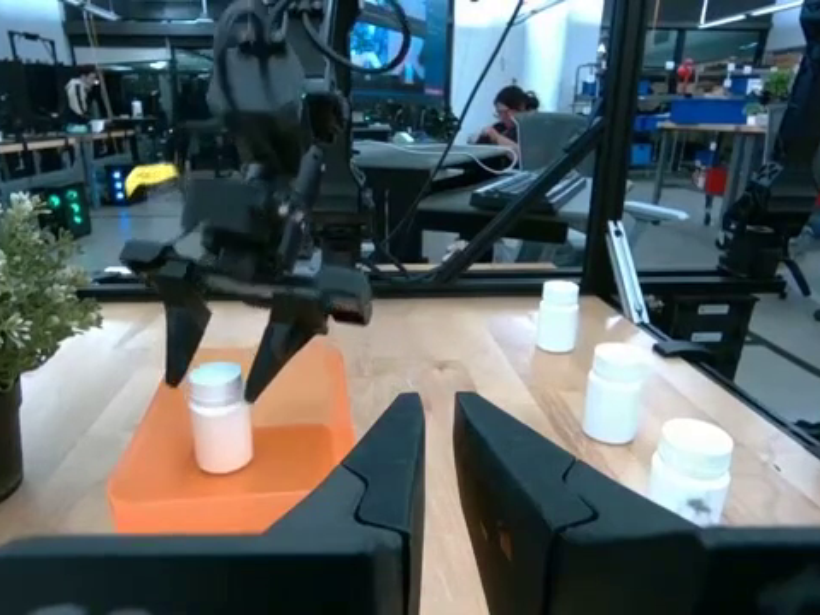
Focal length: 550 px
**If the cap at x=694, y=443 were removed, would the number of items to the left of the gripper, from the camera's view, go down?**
No.

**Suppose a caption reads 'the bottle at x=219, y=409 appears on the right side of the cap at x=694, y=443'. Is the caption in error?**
Yes.

